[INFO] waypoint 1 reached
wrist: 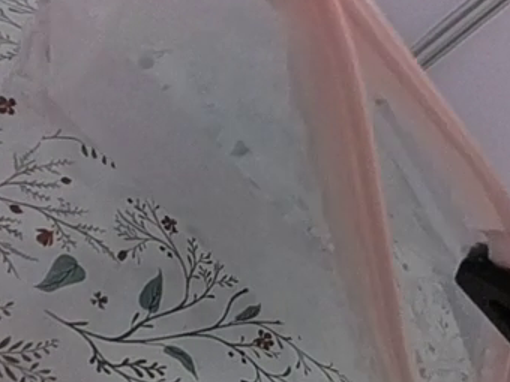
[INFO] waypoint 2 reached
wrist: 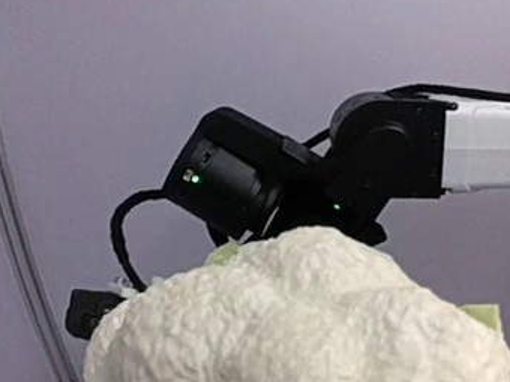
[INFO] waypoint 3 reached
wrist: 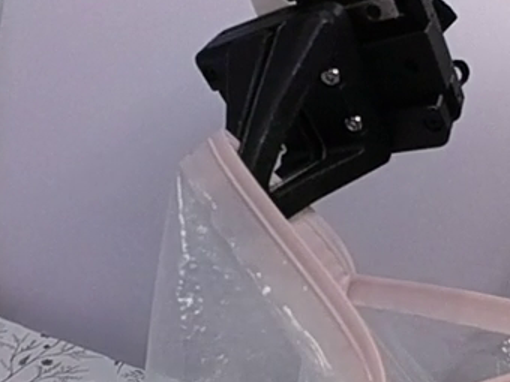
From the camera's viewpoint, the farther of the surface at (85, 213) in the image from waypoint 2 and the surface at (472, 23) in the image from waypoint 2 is the surface at (85, 213) in the image from waypoint 2.
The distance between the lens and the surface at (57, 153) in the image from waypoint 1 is 12.9 in.
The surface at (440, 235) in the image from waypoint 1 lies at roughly 6.3 in from the camera.
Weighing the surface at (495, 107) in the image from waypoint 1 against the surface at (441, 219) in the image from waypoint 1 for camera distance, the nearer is the surface at (441, 219) in the image from waypoint 1.
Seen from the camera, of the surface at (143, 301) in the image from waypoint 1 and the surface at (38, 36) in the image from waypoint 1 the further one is the surface at (38, 36) in the image from waypoint 1.
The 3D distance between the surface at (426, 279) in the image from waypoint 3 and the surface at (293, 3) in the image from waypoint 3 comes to 16.9 in.
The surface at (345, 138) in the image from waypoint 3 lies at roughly 7.5 in from the camera.
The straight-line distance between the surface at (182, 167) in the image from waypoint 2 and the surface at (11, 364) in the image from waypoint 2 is 26.1 in.
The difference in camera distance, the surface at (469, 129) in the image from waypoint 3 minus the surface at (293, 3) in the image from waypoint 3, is 12.6 in.
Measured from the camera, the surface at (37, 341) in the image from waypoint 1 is 9.7 in away.
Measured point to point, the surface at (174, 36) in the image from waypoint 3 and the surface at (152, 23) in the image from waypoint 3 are 1.5 in apart.
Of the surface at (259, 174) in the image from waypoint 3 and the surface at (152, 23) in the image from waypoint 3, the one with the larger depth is the surface at (152, 23) in the image from waypoint 3.
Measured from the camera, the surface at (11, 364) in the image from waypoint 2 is 30.0 in away.
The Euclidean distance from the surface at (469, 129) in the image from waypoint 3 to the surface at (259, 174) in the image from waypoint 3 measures 16.9 in.
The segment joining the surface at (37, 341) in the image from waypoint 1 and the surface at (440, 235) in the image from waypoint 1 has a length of 8.2 in.
